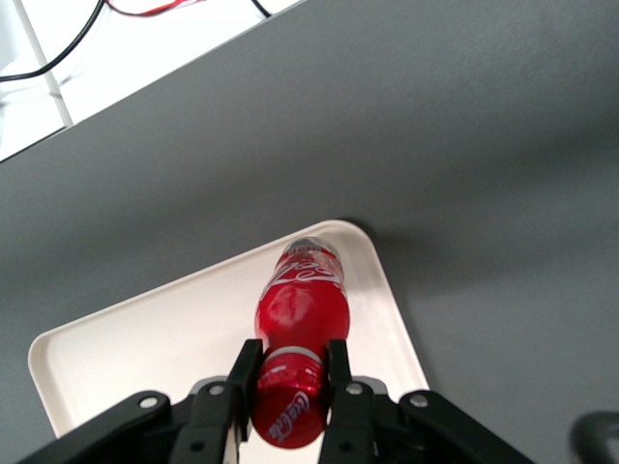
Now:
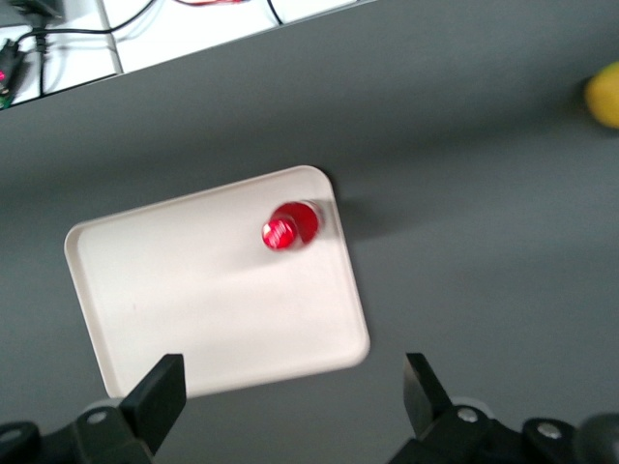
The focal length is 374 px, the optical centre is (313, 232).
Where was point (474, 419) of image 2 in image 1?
on the gripper
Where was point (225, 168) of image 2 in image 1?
[219, 236]
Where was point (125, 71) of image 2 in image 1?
[74, 121]
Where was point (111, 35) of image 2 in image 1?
[51, 76]
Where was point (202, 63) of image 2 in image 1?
[167, 92]
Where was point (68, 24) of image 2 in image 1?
[1, 72]
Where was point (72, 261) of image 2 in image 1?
[40, 380]
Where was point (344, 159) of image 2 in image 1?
[389, 201]
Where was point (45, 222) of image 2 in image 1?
[5, 332]
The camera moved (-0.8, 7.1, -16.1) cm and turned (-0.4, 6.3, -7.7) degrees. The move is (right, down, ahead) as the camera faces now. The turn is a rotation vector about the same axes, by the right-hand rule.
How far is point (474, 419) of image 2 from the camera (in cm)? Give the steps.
Same point in image 1: it moves with the camera, so can't triangulate
Estimated depth ≈ 9.2 cm
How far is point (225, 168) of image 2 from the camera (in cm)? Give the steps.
Same point in image 1: (219, 236)
Lens distortion: small
Corrected for the turn = (219, 236) rotated by (0.4, -6.3, 7.7) degrees = (174, 218)
Shift in x = 174 - 225 = -51 px
Pixels from centre = 174 - 313 = -139 px
Depth = (focal length * move right - pixels from centre * move ahead) / shift = (374 * (-0.8) - (-139) * (-16.1)) / (-51) = (-299.2 - 2237.9) / (-51) = -2537.1 / (-51) = 49.7 cm
